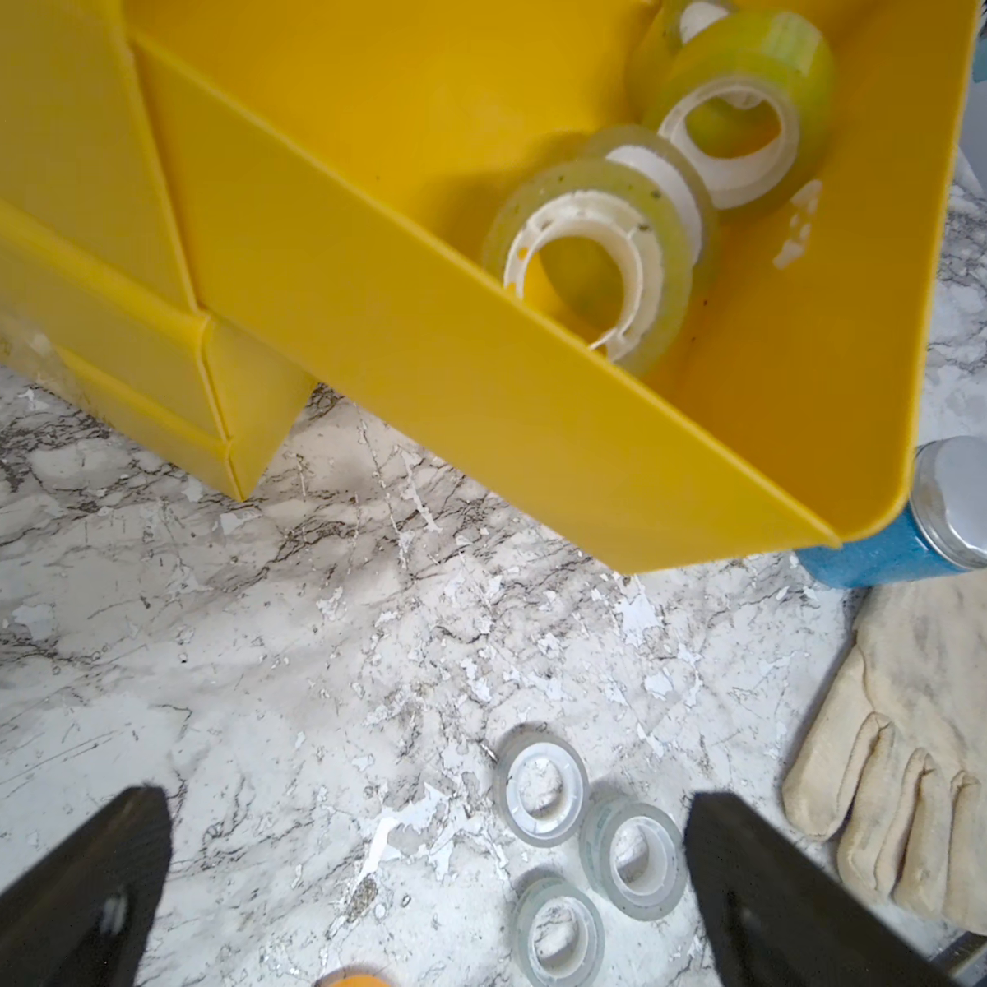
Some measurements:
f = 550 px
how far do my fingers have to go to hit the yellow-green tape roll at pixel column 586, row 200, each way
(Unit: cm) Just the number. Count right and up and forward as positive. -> (+3.6, +8.9, +7.7)
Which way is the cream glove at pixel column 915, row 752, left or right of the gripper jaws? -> right
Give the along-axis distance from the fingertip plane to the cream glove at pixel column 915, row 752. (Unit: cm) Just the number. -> 15.7
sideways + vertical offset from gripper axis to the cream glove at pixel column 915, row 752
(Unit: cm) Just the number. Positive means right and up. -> (+27.8, -17.1)
